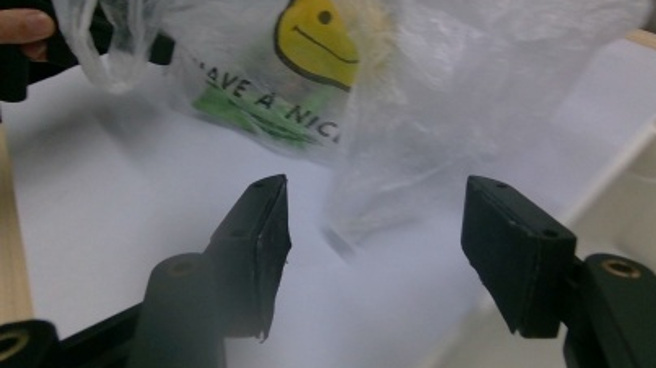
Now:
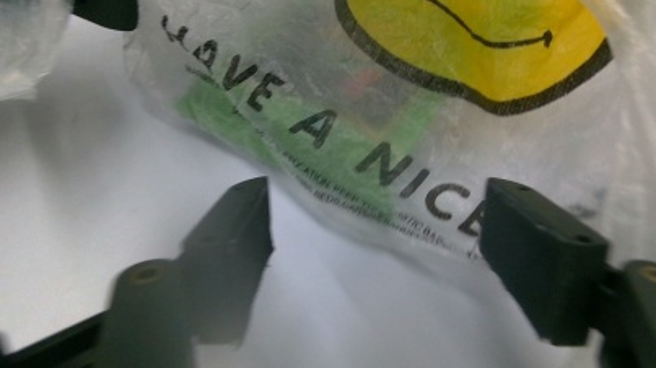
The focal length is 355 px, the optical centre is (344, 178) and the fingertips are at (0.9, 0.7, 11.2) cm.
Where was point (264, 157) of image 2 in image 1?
[244, 126]
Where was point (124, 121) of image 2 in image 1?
[157, 115]
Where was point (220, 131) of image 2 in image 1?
[218, 113]
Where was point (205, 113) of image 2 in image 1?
[211, 104]
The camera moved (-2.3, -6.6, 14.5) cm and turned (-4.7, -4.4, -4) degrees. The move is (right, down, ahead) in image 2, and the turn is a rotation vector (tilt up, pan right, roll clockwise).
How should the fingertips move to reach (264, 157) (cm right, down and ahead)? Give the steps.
Match in image 1: (244, 126)
Lens distortion: small
With the camera's turn undone = (244, 126) rotated by (4.7, 4.4, 4) degrees = (276, 91)
Parallax in y = 91 - 157 = -66 px
Pixels from centre = 91 - 178 = -87 px
Depth = (focal length · move down - pixels from centre · move ahead) / parallax = (355 · (-6.6) - (-87) · 14.5) / (-66) = (-2343 - (-1261.5)) / (-66) = -1081.5 / (-66) = 16.4 cm
Right of the camera = (x - centre x) · depth / focal length = (264 - 344) · 16.4 / 355 = -3.7 cm
Down from the camera = (y - centre y) · depth / focal length = (157 - 178) · 16.4 / 355 = -1.0 cm
From the fingertips = (right, down, depth) - fingertips = (-3.7, -1.0, 16.4) - (0.9, 0.7, 11.2) = (-4.6, -1.7, 5.2) cm
Between the fingers? no
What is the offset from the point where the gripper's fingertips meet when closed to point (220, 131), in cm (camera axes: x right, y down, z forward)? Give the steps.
Match in image 1: (218, 113)
Lens distortion: small
With the camera's turn undone = (218, 113) rotated by (4.7, 4.4, 4) degrees = (252, 77)
Parallax in y = 77 - 131 = -54 px
Pixels from centre = 77 - 178 = -101 px
Depth = (focal length · move down - pixels from centre · move ahead) / parallax = (355 · (-6.6) - (-101) · 14.5) / (-54) = (-2343 - (-1464.5)) / (-54) = -878.5 / (-54) = 16.3 cm
Right of the camera = (x - centre x) · depth / focal length = (220 - 344) · 16.3 / 355 = -5.7 cm
Down from the camera = (y - centre y) · depth / focal length = (131 - 178) · 16.3 / 355 = -2.2 cm
From the fingertips = (right, down, depth) - fingertips = (-5.7, -2.2, 16.3) - (0.9, 0.7, 11.2) = (-6.6, -2.9, 5.1) cm
Between the fingers? no
